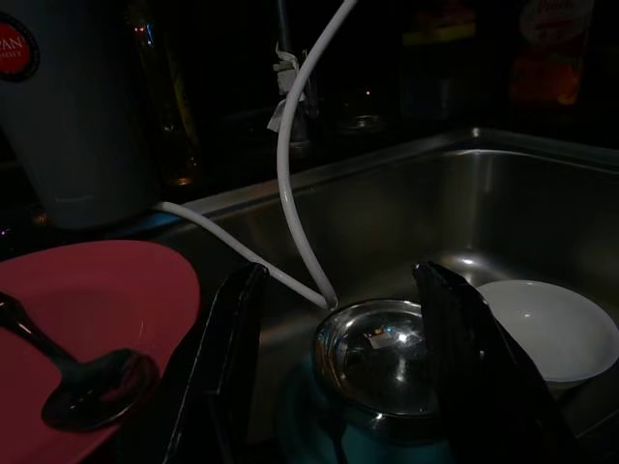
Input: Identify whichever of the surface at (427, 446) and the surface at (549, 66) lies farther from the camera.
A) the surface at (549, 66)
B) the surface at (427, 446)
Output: A)
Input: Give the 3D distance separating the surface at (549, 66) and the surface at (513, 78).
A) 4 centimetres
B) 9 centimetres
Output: A)
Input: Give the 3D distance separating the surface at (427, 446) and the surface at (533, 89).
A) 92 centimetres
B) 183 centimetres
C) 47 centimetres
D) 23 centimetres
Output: C)
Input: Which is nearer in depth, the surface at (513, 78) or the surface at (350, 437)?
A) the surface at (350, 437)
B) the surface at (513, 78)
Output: A)
